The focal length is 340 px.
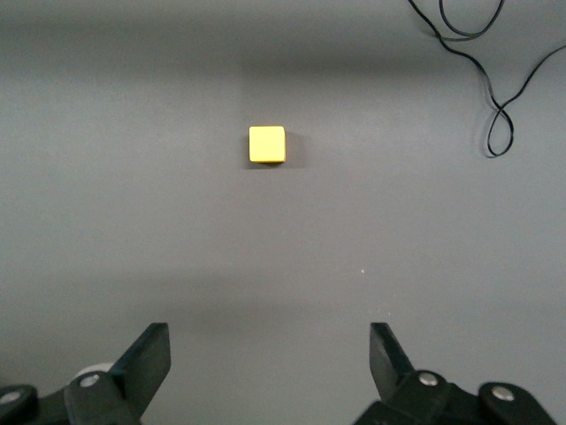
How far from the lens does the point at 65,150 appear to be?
0.561 m

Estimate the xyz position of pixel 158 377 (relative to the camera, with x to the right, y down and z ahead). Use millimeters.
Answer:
(-51, 66, 138)

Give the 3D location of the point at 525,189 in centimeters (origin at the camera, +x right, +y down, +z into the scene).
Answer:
(38.2, -3.8, 53.9)

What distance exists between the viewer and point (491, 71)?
522 millimetres

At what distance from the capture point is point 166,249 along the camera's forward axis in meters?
0.572

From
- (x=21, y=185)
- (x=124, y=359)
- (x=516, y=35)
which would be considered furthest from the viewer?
(x=21, y=185)

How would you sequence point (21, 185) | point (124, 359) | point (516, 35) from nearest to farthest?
point (124, 359) → point (516, 35) → point (21, 185)

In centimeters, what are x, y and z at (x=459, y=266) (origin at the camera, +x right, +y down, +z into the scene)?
(28.4, 8.5, 55.6)

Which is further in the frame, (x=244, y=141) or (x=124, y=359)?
(x=244, y=141)

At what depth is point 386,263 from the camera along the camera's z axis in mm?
560

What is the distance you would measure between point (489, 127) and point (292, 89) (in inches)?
12.37

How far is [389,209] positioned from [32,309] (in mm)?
636

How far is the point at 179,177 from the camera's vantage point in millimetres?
558

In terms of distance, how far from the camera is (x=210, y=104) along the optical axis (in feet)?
1.782

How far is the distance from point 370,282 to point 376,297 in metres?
0.027

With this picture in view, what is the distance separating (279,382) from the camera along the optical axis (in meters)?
0.591

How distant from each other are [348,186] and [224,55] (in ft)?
0.934

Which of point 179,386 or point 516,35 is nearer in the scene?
point 516,35

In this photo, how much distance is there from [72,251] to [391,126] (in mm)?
569

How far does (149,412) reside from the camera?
60.6cm

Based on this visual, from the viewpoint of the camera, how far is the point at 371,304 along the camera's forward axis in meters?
0.569

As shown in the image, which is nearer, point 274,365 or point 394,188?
point 394,188

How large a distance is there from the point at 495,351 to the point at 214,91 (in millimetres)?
631
